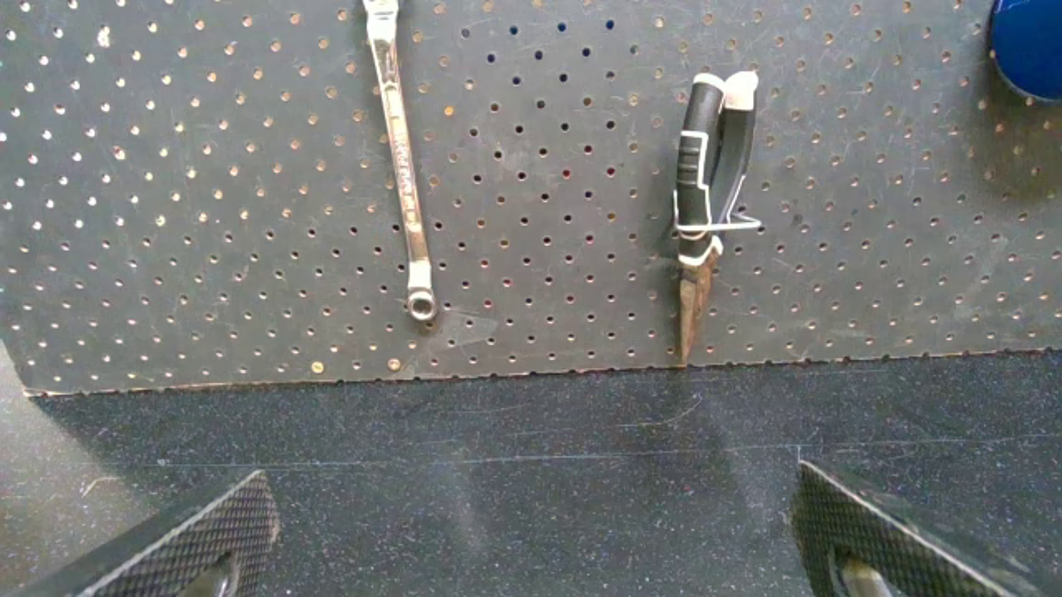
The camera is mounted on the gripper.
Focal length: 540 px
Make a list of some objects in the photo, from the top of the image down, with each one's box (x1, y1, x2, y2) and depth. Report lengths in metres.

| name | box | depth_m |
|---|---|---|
| silver metal wrench | [363, 0, 436, 322] | 0.287 |
| black pegboard | [0, 0, 1062, 393] | 0.319 |
| black pruning shears | [674, 71, 762, 366] | 0.291 |

